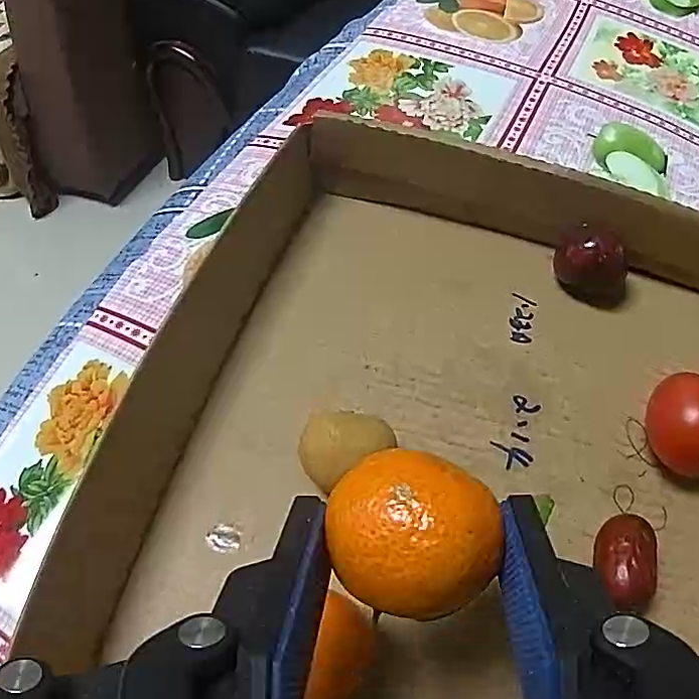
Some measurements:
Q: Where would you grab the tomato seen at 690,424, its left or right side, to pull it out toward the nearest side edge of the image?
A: Right.
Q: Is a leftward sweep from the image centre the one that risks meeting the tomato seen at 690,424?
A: No.
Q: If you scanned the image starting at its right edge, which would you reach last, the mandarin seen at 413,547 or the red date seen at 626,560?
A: The mandarin.
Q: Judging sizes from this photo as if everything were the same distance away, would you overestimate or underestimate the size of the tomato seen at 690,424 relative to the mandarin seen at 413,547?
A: Underestimate.
